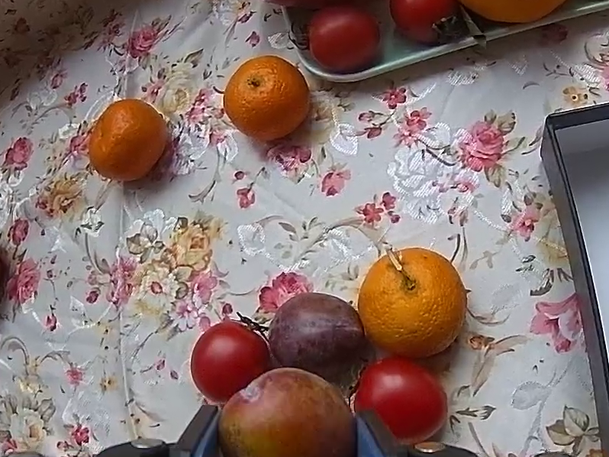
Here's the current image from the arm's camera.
The orange at (414, 296) — how wide is it in reality? Reply in plain English.

The orange at (414, 296) is roughly 4.1 centimeters across.

So how far away from us is the orange at (414, 296) in this picture? Reply in plain English.

From the lens, the orange at (414, 296) is about 20.6 centimeters away.

